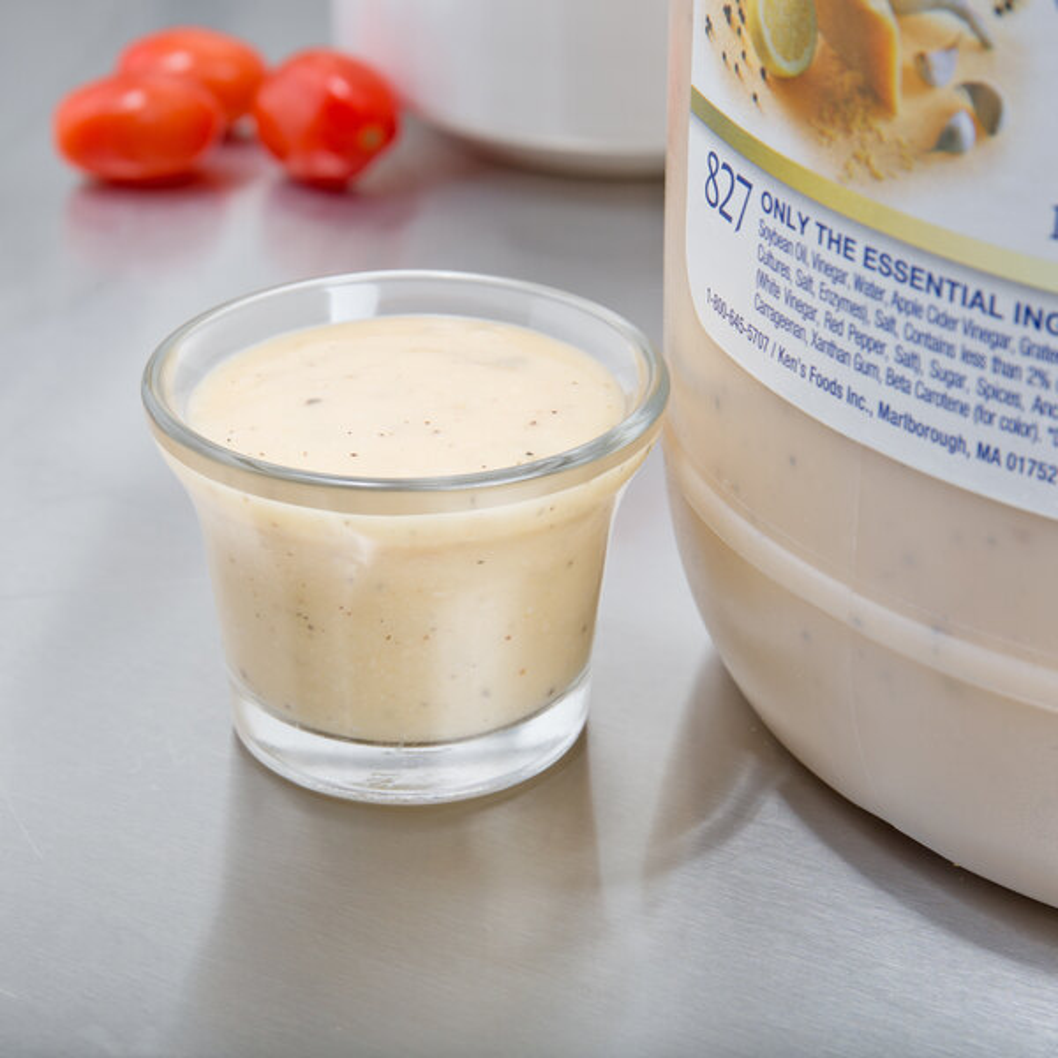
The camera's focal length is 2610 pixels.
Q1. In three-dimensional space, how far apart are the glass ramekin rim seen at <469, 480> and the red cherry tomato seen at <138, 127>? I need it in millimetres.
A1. ~238 mm

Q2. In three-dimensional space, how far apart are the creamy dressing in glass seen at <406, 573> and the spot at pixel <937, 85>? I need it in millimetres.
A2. ~86 mm

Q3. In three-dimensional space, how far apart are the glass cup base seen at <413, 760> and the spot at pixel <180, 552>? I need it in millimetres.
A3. ~82 mm

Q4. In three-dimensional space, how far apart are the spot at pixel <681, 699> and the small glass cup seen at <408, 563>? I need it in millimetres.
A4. ~60 mm

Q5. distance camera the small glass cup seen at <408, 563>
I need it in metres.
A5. ~0.308 m

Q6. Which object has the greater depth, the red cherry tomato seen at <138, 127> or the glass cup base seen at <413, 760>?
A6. The red cherry tomato

